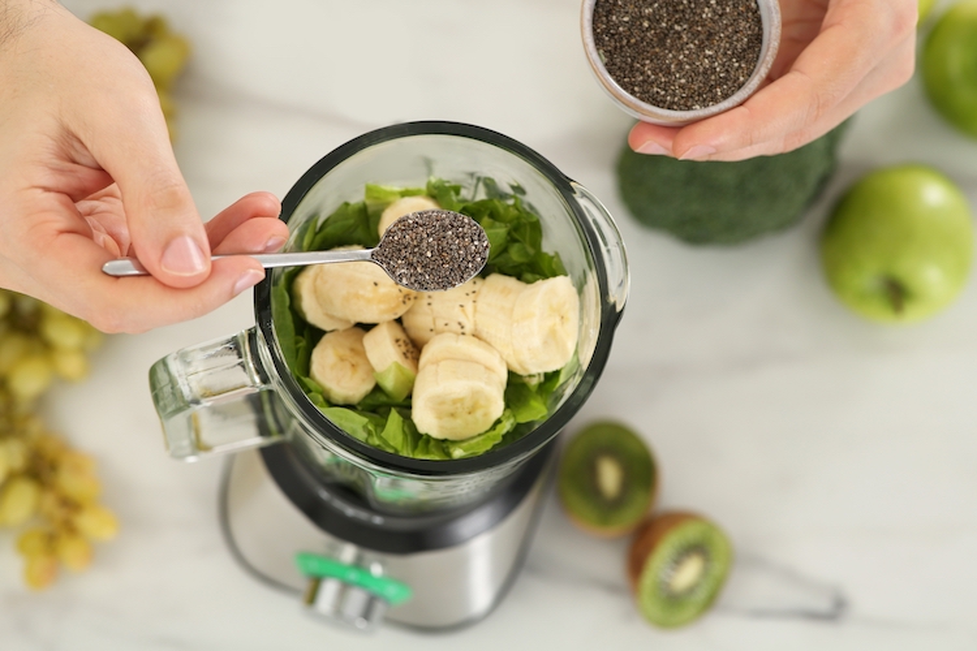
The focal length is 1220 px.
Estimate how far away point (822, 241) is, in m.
0.667
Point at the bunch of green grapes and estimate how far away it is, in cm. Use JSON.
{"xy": [150, 50], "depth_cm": 61.9}
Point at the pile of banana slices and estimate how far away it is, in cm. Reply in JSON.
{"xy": [433, 337], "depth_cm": 45.4}
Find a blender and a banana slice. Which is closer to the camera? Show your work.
Blender: at (365, 488), depth ≈ 51.5 cm
Banana slice: at (361, 292), depth ≈ 44.6 cm
Compare the depths: 44.6 < 51.5
Closer to the camera: banana slice
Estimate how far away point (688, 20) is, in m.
0.528
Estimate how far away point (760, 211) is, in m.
0.615
